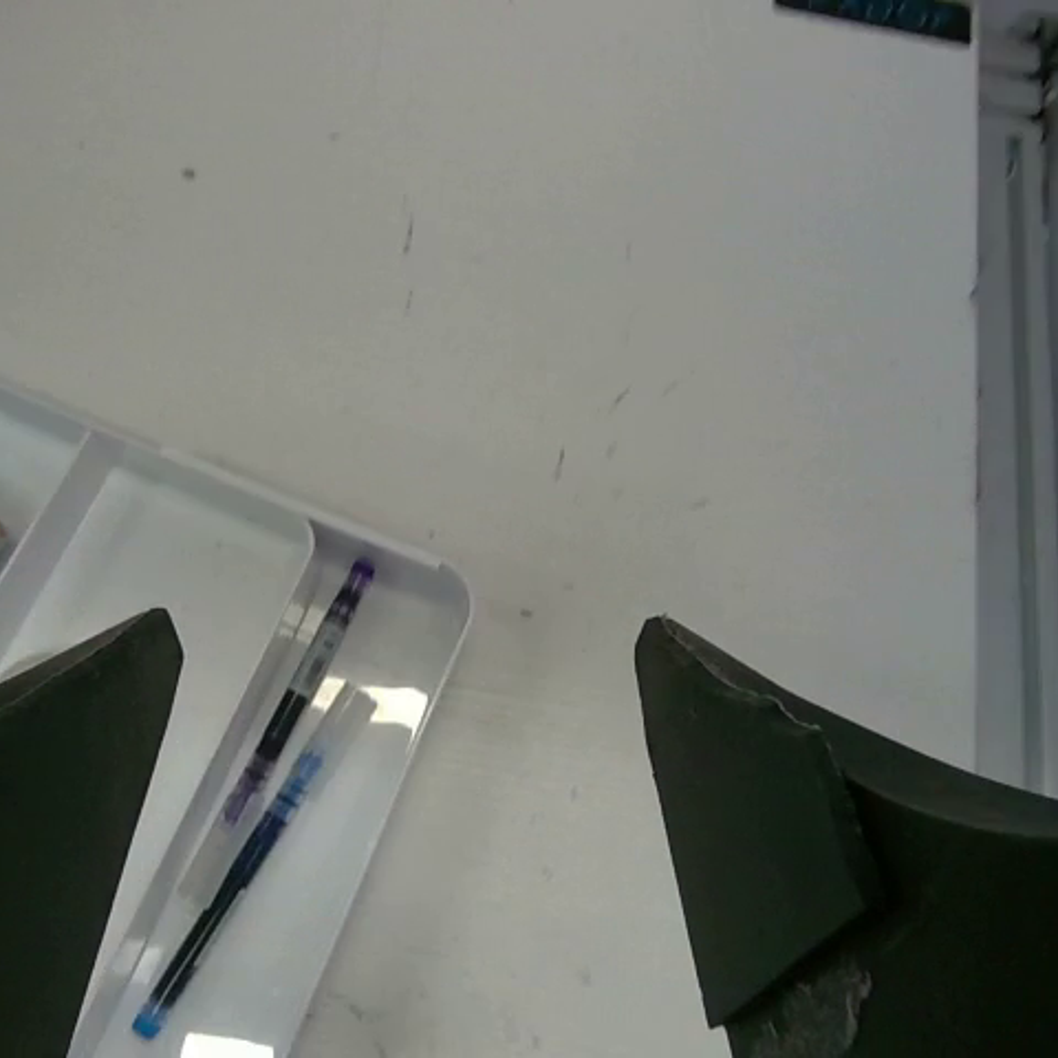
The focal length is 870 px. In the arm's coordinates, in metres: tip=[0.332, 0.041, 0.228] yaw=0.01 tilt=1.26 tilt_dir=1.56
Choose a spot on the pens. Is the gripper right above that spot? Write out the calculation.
Pens: pixel (276, 739)
Where the gripper would land: (393, 772)
Error right in the picture: about -0.046 m
Error up in the picture: about 0.011 m
Picture right, in the arm's axes = (cos(yaw), sin(yaw)) = (cos(0.01), sin(0.01)) = (1.000, 0.010)
Picture up, in the arm's axes = (-sin(yaw), cos(yaw)) = (-0.010, 1.000)
Move = error right * picture right + error up * picture up = -0.046 * (1.000, 0.010) + 0.011 * (-0.010, 1.000) = (-0.046, 0.011) m
Goal = tip + move = (0.332, 0.041) + (-0.046, 0.011) = (0.286, 0.052) m
Distance to move = sqrt((-0.046)^2 + 0.011^2) = 0.047 m
Lined up (within 0.02 m)? 0.047 >= 0.02, so no
